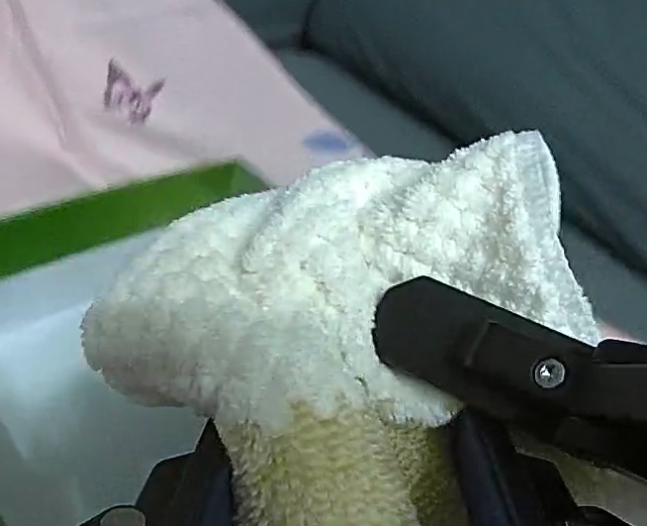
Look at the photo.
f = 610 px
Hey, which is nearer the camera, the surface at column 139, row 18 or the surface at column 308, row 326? The surface at column 308, row 326 is in front.
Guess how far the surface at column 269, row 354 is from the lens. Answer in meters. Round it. Approximately 0.10 metres.
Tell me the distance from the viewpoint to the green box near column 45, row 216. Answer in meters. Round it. I'd estimate 0.25 metres.
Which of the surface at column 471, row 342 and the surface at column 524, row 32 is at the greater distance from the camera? The surface at column 524, row 32 lies farther out.
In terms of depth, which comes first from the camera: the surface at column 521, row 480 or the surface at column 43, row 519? Looks like the surface at column 521, row 480.
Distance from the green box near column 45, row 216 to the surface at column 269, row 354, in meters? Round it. Close to 0.19 metres.
